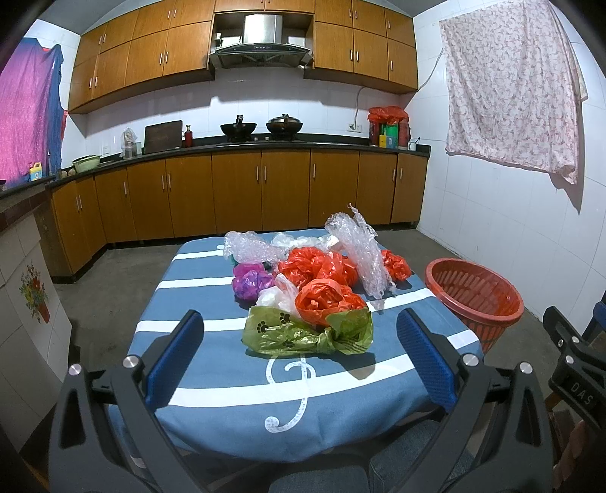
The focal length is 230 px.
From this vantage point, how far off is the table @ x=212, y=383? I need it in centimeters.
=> ~24 cm
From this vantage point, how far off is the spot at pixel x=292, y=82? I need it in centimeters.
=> ~189 cm
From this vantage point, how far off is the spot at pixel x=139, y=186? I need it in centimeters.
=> ~150 cm
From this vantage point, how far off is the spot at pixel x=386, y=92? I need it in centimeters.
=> ~207 cm
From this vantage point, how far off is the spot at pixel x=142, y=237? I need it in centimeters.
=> ~167 cm
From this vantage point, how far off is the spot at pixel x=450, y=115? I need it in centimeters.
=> ~145 cm
